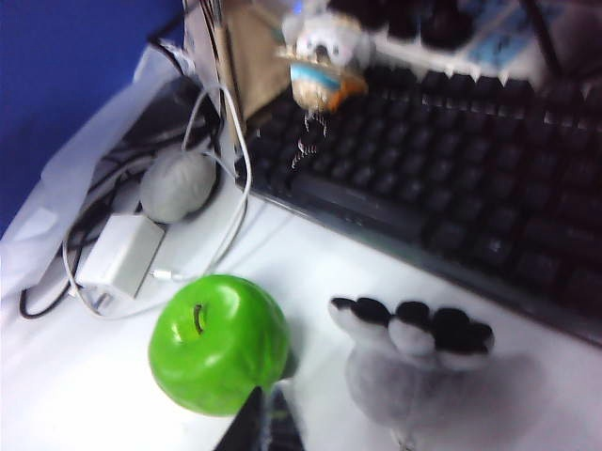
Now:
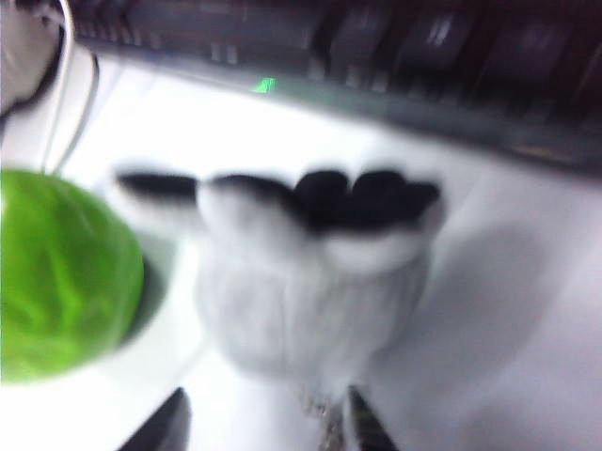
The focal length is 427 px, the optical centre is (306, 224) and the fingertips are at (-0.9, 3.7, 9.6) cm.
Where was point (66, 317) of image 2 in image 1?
[263, 371]
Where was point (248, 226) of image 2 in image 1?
[416, 343]
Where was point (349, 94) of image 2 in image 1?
[436, 263]
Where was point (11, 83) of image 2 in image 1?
[190, 203]
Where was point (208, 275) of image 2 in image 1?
[371, 361]
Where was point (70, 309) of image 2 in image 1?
[266, 367]
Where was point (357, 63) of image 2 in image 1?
[445, 249]
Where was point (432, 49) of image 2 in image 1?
[489, 252]
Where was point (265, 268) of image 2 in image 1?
[410, 362]
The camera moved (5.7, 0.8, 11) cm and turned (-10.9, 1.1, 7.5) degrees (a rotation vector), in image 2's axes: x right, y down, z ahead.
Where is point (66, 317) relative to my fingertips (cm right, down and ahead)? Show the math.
Same point in image 1: (263, 371)
Lens distortion: small
With the camera's turn undone = (263, 371) rotated by (10.9, -1.1, -7.5) degrees = (270, 290)
Parallax in x = 270 - 66 = 204 px
Pixels from centre = 270 - 306 = -36 px
Depth = (focal length * move right - pixels from centre * move ahead) / parallax = (427 * 5.7 - (-36) * 11) / 204 = (2433.9 - (-396)) / 204 = 2829.9 / 204 = 13.9 cm
Right of the camera = (x - centre x) * depth / focal length = (66 - 306) * 13.9 / 427 = -7.8 cm
Down from the camera = (y - centre y) * depth / focal length = (317 - 224) * 13.9 / 427 = 3.0 cm
Offset = (right, down, depth) - fingertips = (-7.8, 3.0, 13.9) - (-0.9, 3.7, 9.6) = (-6.9, -0.7, 4.3) cm
Between the fingers? no
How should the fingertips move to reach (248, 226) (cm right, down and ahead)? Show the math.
Same point in image 1: (416, 343)
Lens distortion: small
With the camera's turn undone = (416, 343) rotated by (10.9, -1.1, -7.5) degrees = (413, 245)
Parallax in x = 413 - 248 = 165 px
Pixels from centre = 413 - 306 = 107 px
Depth = (focal length * move right - pixels from centre * move ahead) / parallax = (427 * 5.7 - 107 * 11) / 165 = (2433.9 - 1177) / 165 = 1256.9 / 165 = 7.6 cm
Right of the camera = (x - centre x) * depth / focal length = (248 - 306) * 7.6 / 427 = -1.0 cm
Down from the camera = (y - centre y) * depth / focal length = (226 - 224) * 7.6 / 427 = 0.0 cm
Offset = (right, down, depth) - fingertips = (-1.0, 0.0, 7.6) - (-0.9, 3.7, 9.6) = (-0.1, -3.7, -2.0) cm
Between the fingers? no
